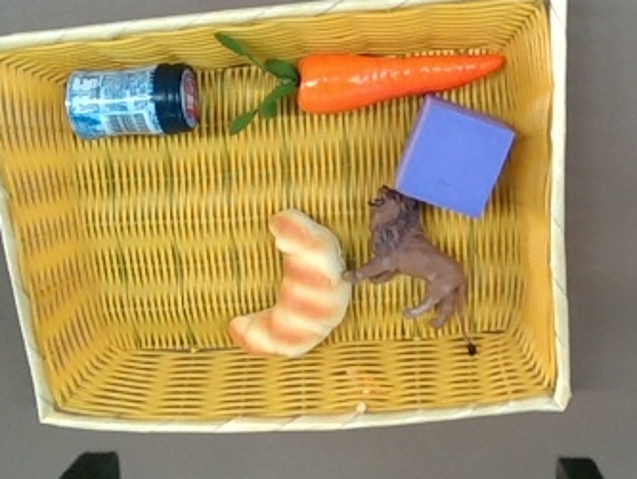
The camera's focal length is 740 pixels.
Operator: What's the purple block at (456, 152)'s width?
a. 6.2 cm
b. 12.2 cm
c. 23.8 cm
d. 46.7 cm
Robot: a
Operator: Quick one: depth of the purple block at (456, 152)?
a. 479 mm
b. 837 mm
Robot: a
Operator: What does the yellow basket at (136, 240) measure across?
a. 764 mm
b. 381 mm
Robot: b
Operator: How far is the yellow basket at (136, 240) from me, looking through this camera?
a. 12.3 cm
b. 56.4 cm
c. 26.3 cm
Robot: b
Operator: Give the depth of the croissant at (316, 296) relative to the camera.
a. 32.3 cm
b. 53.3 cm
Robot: b
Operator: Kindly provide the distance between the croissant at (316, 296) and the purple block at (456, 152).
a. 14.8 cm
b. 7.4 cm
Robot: a
